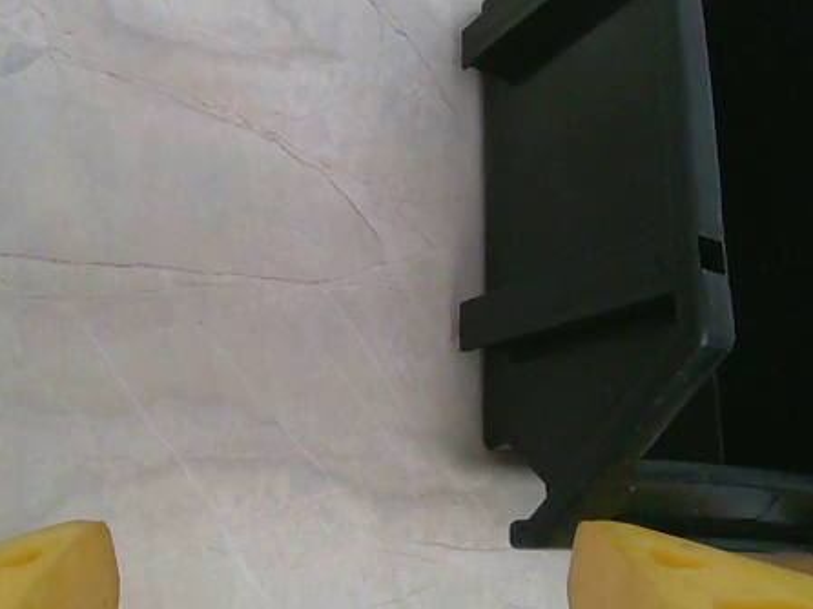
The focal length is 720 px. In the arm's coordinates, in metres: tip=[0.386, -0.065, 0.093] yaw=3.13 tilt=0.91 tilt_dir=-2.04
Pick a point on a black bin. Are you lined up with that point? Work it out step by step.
Black bin: at (604, 216)
Where the gripper would land if it went straight down: (175, 553)
Offset right in the image ≈ 0.080 m
Offset up in the image ≈ 0.074 m
Image right, in the arm's axes = (cos(yaw), sin(yaw)) = (cos(3.13), sin(3.13)) = (-1.000, 0.012)
Image up, in the arm's axes = (-sin(yaw), cos(yaw)) = (-0.012, -1.000)
Move = offset right * image right + offset up * image up = 0.080 * (-1.000, 0.012) + 0.074 * (-0.012, -1.000) = (-0.081, -0.073) m
Target = tip + move = (0.386, -0.065) + (-0.081, -0.073) = (0.305, -0.138) m
Distance to move = sqrt((-0.081)^2 + (-0.073)^2) = 0.109 m
Lined up (within 0.02 m)? 0.109 >= 0.02, so no
